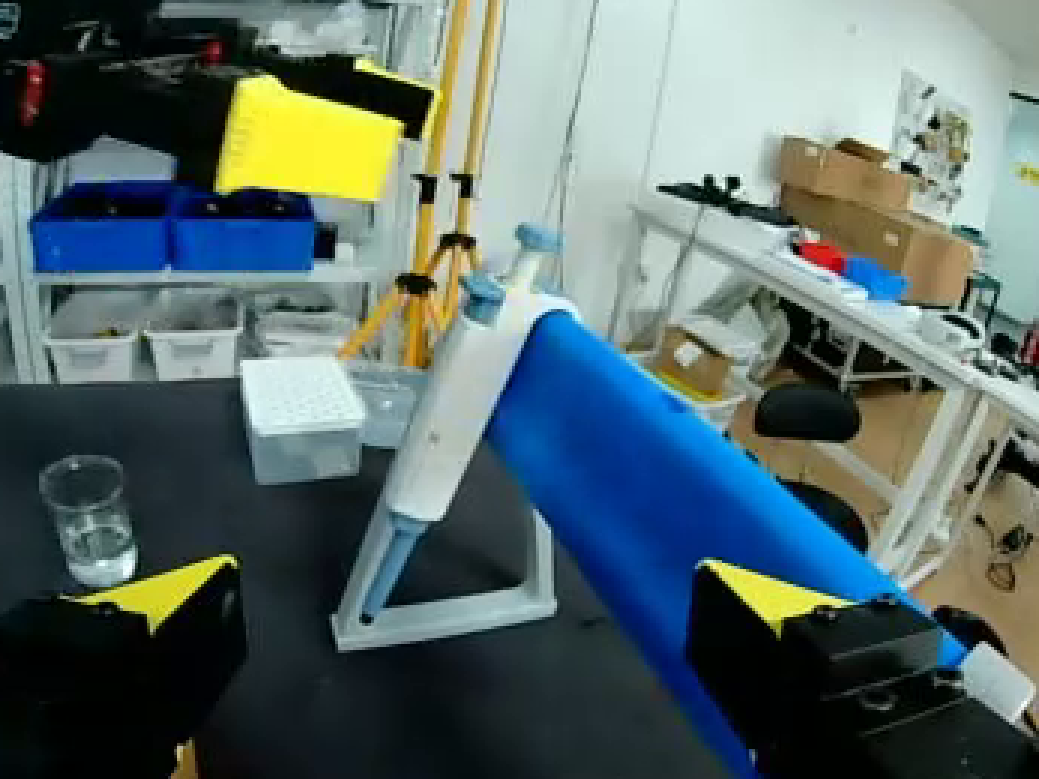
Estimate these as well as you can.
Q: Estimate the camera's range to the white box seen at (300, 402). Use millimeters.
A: ~566 mm
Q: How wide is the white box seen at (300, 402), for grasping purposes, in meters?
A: ~0.106 m
